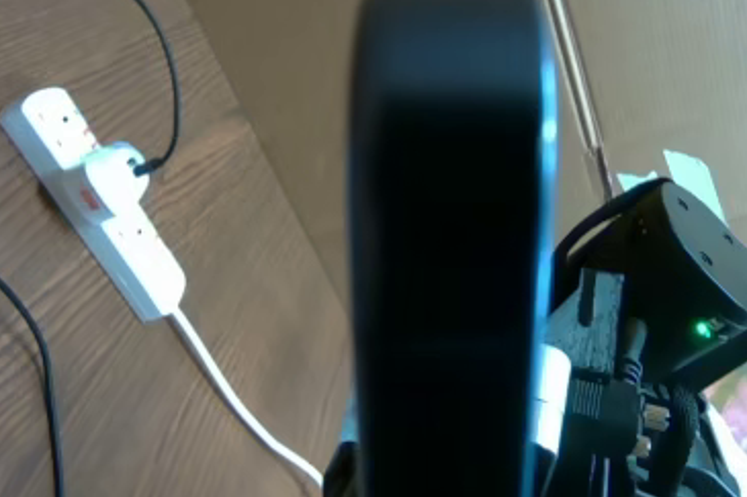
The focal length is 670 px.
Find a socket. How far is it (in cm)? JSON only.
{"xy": [41, 121], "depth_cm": 49.8}
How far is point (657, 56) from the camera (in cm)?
84.5
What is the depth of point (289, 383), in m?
0.81
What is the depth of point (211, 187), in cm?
76.4
